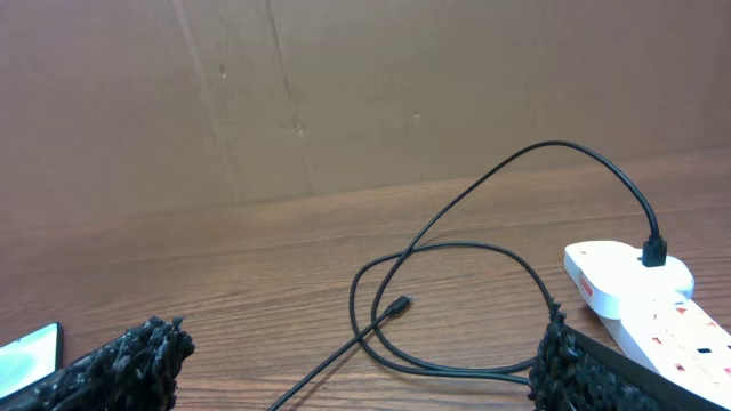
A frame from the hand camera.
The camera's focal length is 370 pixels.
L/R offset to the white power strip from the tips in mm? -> 214 millimetres to the right
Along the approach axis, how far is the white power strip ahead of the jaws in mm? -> about 123 millimetres
